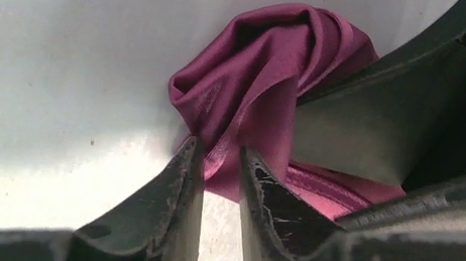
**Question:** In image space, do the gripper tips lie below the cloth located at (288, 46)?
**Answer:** Yes.

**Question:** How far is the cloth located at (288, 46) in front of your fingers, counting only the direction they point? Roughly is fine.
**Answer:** 3 cm.

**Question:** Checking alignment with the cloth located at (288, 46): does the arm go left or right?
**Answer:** Right.

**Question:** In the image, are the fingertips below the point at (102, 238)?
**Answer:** No.

